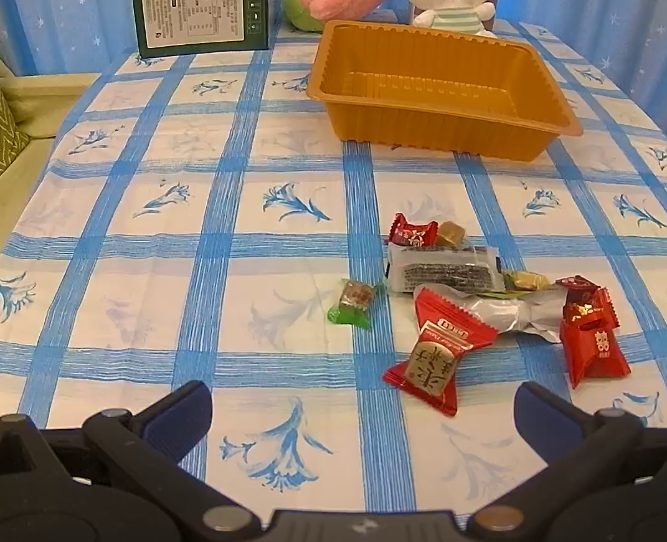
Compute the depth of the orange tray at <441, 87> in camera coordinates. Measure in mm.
The camera is 559 mm from the orange tray at <441, 87>.

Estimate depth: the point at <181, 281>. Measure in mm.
I'd estimate 346 mm.

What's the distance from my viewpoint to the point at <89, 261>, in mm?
Around 356 mm.

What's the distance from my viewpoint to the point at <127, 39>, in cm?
About 106.0 cm.

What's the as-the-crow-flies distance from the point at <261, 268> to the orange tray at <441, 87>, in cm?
36.6 cm

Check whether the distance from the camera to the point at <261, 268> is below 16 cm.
nope

